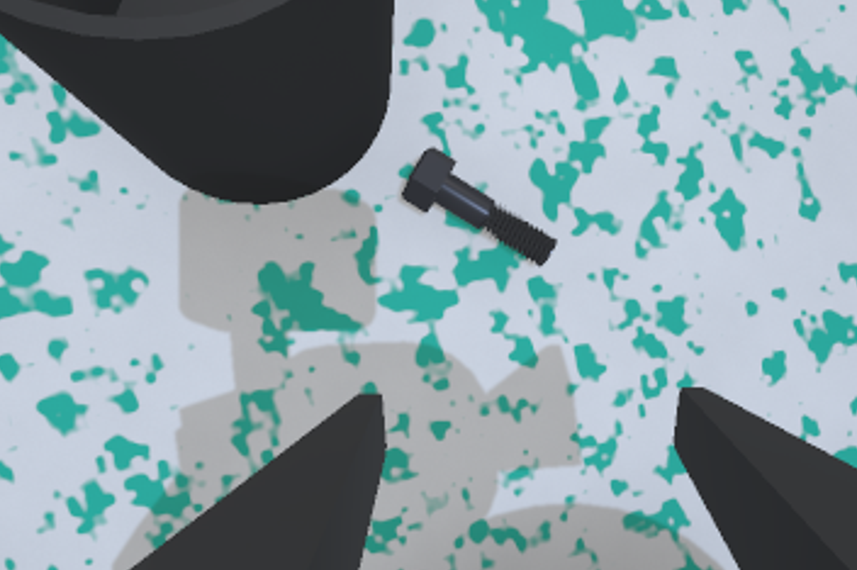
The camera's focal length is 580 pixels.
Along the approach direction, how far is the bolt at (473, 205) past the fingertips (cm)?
6.5 centimetres
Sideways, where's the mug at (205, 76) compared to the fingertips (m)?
left: 0.054 metres
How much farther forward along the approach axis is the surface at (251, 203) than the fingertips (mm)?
66 millimetres
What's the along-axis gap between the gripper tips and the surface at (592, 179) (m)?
0.087 metres
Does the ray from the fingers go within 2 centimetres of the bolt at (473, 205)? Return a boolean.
false
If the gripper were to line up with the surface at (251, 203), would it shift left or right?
left
